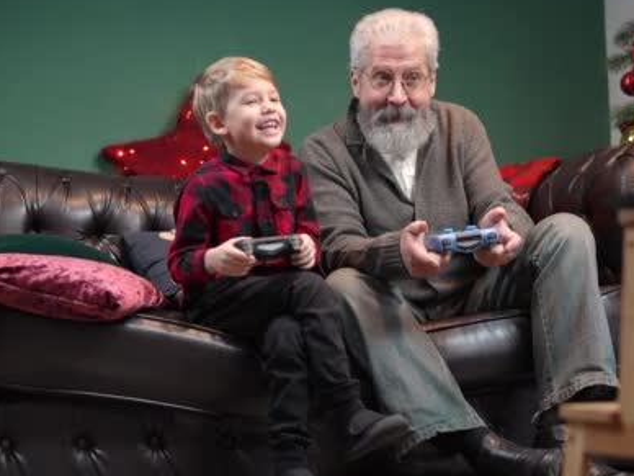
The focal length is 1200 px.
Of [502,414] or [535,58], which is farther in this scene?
[535,58]

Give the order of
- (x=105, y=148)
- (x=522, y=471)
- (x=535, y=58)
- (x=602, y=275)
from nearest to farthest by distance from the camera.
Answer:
(x=522, y=471), (x=602, y=275), (x=105, y=148), (x=535, y=58)

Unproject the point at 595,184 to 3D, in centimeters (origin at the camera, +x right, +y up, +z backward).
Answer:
(66, 13, -283)

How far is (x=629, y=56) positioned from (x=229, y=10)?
1.37 metres

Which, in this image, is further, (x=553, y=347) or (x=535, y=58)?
(x=535, y=58)

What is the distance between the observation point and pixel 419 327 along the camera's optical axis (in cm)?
242

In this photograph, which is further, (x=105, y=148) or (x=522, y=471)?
(x=105, y=148)

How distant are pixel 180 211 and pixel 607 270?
103 cm

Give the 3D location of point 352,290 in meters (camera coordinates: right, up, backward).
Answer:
(0.07, -0.10, -2.40)

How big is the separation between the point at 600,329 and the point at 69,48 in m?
2.13

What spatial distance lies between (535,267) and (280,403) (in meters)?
0.63

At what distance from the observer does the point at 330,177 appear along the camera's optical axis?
105 inches

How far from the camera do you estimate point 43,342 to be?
230 cm

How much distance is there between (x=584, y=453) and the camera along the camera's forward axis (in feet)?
4.63

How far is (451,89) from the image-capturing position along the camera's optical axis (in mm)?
4471

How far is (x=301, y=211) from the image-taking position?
251 cm

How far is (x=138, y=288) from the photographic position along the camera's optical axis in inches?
93.9

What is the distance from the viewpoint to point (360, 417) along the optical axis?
2245 mm

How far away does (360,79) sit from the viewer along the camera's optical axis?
9.05 ft

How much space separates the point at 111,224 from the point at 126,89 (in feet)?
3.00

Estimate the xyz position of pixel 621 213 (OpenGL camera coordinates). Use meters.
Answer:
(0.35, 0.03, -1.36)

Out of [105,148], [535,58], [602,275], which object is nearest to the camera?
[602,275]

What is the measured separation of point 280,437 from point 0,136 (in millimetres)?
1876
